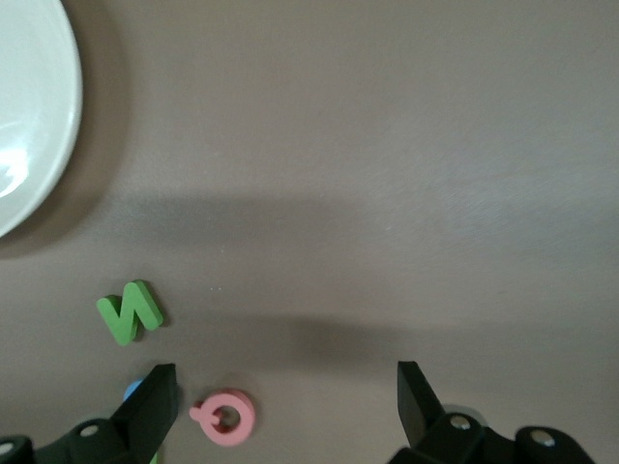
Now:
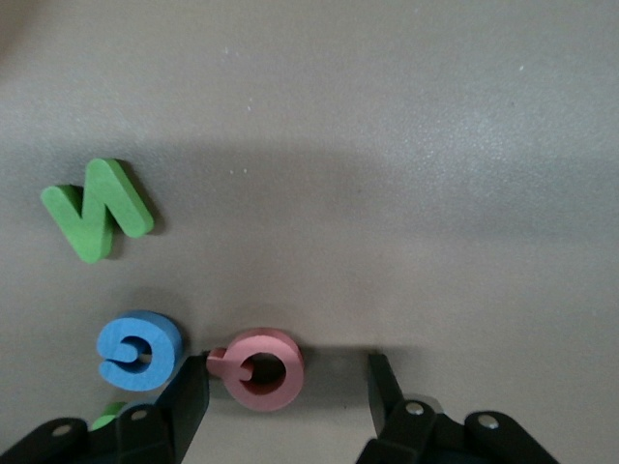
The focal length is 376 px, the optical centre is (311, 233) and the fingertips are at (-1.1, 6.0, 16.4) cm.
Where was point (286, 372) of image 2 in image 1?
[241, 419]
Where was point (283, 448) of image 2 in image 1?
out of view
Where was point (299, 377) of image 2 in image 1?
[250, 423]
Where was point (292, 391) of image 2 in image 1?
[245, 433]
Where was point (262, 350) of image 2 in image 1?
[226, 403]
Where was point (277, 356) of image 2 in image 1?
[235, 408]
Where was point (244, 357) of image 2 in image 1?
[214, 407]
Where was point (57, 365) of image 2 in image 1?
[96, 410]
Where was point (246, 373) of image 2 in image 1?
[215, 419]
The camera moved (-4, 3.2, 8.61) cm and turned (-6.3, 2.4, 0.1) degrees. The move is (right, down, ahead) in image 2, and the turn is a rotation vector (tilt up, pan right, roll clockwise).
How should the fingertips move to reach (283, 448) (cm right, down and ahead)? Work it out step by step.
Same point in image 1: out of view, so can't triangulate
Depth: about 16.0 cm
Right of the camera = (x - centre x) * depth / focal length = (283 - 311) * 16.0 / 376 = -1.2 cm
Down from the camera = (y - centre y) * depth / focal length = (448 - 233) * 16.0 / 376 = 9.1 cm
Offset = (right, down, depth) - fingertips = (-1.2, 9.1, 16.0) - (-1.1, 6.0, 16.4) = (-0.1, 3.1, -0.4) cm
Is that point where the fingertips would close? no
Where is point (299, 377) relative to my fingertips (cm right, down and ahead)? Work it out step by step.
Same point in image 1: (250, 423)
Lens distortion: small
Corrected for the turn = (250, 423) rotated by (6.3, -2.4, -0.1) degrees = (237, 375)
Shift in x = 237 - 299 = -62 px
Pixels from centre = 237 - 311 = -74 px
Depth = (focal length * move right - pixels from centre * move ahead) / shift = (376 * (-4) - (-74) * 8.61) / (-62) = (-1504 - (-637.14)) / (-62) = -866.86 / (-62) = 14.0 cm
Right of the camera = (x - centre x) * depth / focal length = (299 - 311) * 14.0 / 376 = -0.4 cm
Down from the camera = (y - centre y) * depth / focal length = (377 - 233) * 14.0 / 376 = 5.4 cm
Offset = (right, down, depth) - fingertips = (-0.4, 5.4, 14.0) - (-1.1, 6.0, 16.4) = (0.7, -0.6, -2.4) cm
Is that point where the fingertips would close? yes
